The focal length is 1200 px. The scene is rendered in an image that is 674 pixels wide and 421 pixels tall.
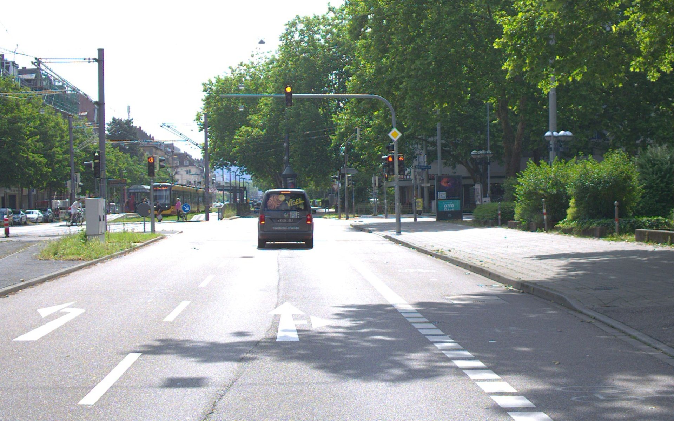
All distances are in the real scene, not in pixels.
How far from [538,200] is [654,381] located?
34.1 meters

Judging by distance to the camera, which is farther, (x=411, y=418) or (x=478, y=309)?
(x=478, y=309)

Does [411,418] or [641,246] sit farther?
[641,246]

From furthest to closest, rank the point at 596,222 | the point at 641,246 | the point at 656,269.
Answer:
1. the point at 596,222
2. the point at 641,246
3. the point at 656,269

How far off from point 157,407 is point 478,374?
118 inches

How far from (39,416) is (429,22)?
5424cm

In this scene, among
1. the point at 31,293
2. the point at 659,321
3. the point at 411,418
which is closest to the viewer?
the point at 411,418

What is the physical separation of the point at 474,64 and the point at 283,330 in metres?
47.6

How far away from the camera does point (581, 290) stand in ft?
60.6

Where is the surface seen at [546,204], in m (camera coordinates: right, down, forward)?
(7.55, -0.08, 42.94)

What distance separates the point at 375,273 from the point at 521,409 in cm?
1643

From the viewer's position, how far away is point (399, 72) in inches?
2617

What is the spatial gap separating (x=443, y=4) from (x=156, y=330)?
51820 mm

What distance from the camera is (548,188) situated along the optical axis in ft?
140

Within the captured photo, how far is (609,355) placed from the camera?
11610mm

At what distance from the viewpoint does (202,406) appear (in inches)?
340

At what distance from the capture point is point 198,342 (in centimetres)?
1272

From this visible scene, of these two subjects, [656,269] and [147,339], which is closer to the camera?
[147,339]

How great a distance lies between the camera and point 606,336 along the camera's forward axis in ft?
44.3

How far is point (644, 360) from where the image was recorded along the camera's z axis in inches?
442

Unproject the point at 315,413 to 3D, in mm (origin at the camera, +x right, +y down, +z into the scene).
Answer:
(-137, 1436, 8376)

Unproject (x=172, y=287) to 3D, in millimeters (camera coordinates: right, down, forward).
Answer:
(-2780, 1377, 20553)

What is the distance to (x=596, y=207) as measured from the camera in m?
36.4
